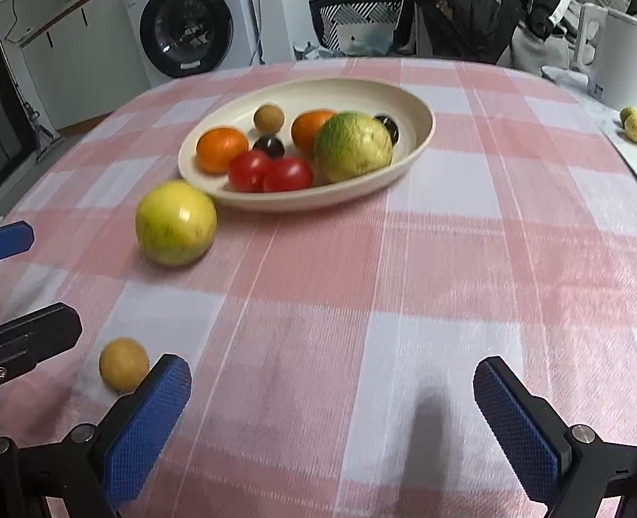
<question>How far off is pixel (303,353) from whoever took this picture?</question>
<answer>~0.161 m</answer>
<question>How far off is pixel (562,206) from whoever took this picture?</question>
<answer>~0.200 m</answer>
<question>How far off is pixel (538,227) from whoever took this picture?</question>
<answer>~0.191 m</answer>
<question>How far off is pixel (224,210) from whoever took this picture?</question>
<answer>~0.242 m</answer>
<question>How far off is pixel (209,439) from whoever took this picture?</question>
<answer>~0.136 m</answer>
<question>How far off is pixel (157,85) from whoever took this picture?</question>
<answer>~1.539 m</answer>
